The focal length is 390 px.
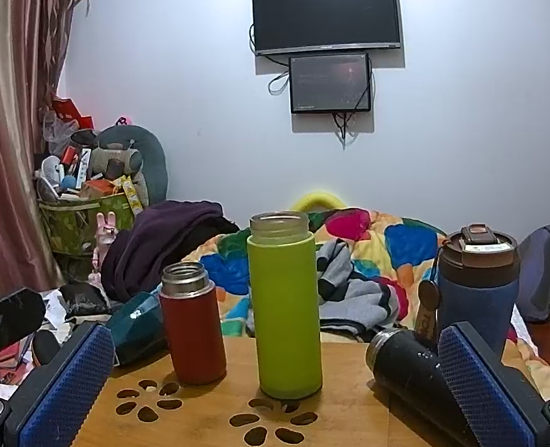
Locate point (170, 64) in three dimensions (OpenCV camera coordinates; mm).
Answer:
(-596, -907, 2035)

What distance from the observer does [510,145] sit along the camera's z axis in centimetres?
168.7

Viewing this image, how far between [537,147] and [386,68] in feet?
2.941

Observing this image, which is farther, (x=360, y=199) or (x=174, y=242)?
(x=360, y=199)

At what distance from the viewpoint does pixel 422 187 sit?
186.9cm

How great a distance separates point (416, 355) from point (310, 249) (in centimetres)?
13.8

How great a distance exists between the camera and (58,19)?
1.969 metres

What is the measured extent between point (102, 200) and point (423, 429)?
5.987 feet

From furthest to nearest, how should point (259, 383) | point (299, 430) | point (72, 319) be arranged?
point (72, 319), point (259, 383), point (299, 430)

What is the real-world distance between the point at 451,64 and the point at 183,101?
1.458m

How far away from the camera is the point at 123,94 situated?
2149 millimetres

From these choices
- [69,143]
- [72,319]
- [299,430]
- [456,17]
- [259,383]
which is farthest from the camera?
[69,143]

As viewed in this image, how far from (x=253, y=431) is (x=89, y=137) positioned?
222.8 cm

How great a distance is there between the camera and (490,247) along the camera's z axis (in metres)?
0.299

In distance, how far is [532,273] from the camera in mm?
1556

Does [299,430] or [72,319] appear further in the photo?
[72,319]

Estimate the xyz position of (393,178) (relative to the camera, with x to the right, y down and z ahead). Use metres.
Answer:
(0.603, -0.228, 1.901)

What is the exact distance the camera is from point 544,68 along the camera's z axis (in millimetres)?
1534

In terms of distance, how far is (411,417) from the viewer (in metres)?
0.308

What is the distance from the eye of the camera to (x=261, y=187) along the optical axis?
208.7cm

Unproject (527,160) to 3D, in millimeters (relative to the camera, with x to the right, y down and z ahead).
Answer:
(1307, -319, 1678)

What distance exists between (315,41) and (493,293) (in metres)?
1.765

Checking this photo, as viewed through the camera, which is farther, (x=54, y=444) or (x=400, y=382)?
(x=400, y=382)
